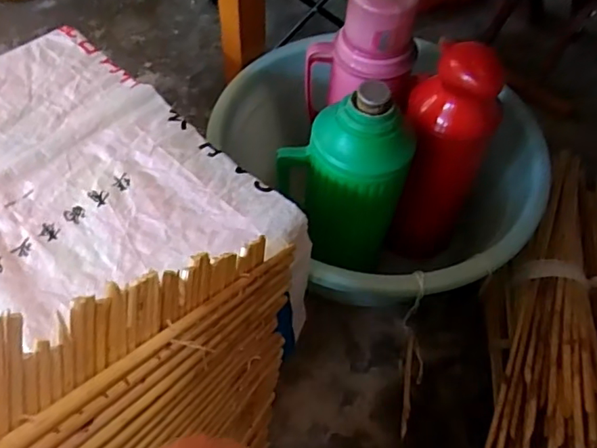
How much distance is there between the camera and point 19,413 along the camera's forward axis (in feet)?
0.790

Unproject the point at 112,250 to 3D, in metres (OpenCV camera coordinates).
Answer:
(-0.180, 0.026, 0.521)

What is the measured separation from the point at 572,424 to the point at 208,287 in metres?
0.452

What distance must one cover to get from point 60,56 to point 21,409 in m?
0.537

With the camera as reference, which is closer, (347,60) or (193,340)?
(193,340)

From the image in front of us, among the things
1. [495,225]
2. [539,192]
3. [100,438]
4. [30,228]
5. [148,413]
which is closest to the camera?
[100,438]

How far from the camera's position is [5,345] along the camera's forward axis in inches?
9.03

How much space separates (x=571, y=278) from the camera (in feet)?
2.318

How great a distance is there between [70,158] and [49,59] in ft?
0.536

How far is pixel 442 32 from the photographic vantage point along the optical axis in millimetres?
1174

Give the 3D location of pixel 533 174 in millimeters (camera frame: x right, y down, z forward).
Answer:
(319, -67, 731)

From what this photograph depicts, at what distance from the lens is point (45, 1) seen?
46.38 inches

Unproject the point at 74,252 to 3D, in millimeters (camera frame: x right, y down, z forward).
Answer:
(-216, 28, 520)

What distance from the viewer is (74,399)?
0.263m

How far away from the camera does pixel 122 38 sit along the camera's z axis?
1.107 meters

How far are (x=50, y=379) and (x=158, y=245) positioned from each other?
0.274m

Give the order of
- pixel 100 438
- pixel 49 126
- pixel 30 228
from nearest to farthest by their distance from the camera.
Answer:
pixel 100 438 → pixel 30 228 → pixel 49 126

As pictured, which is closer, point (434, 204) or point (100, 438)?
point (100, 438)

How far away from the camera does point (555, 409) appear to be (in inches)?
23.92

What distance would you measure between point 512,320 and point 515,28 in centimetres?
65.6

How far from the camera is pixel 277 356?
553 millimetres

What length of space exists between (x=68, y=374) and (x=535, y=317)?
0.602m

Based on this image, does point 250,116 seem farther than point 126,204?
Yes
